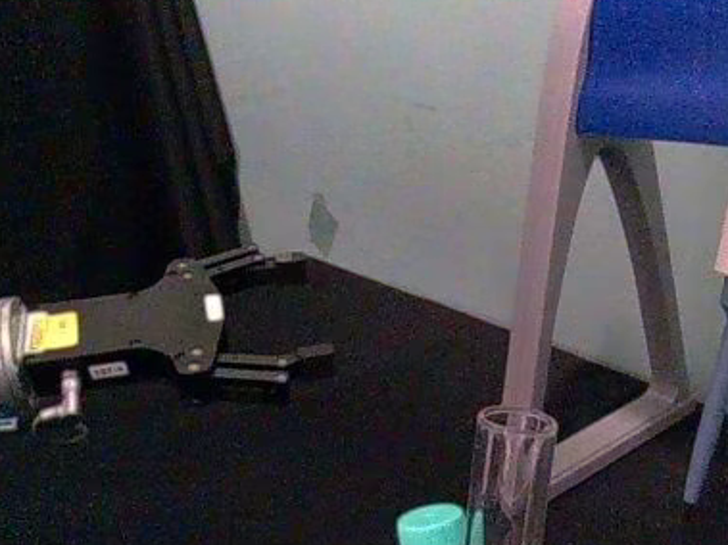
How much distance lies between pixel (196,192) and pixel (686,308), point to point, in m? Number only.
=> 0.692
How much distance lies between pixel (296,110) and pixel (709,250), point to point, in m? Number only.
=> 0.510
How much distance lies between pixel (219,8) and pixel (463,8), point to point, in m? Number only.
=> 0.424
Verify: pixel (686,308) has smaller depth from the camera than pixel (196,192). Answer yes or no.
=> yes
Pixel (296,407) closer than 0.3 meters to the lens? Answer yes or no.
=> no
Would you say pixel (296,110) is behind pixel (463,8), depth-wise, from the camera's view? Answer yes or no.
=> yes
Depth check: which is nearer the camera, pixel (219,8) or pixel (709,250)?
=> pixel (709,250)
